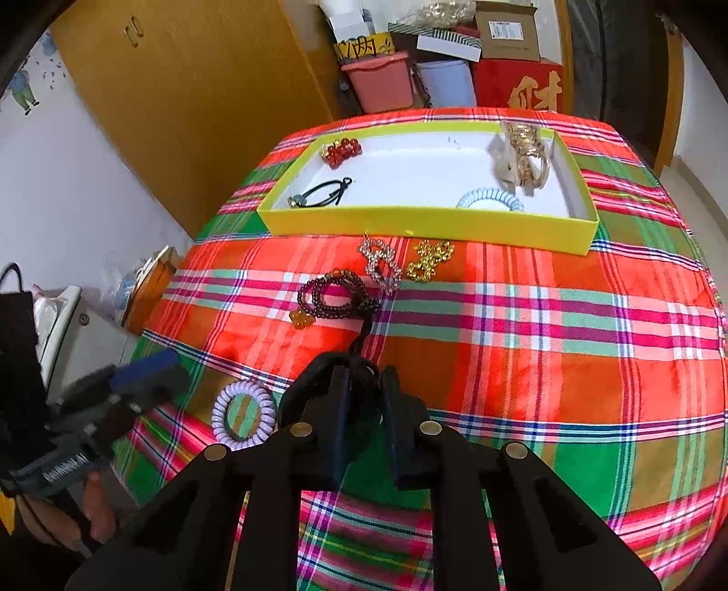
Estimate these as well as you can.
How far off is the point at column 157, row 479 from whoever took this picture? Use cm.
About 15.3 cm
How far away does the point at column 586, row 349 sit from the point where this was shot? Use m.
About 0.124 m
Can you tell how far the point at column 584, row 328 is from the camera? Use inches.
About 5.1 in
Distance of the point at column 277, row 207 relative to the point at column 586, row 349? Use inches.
About 11.1 in
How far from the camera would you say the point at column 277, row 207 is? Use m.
About 0.258 m
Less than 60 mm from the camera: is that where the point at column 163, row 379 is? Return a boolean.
False
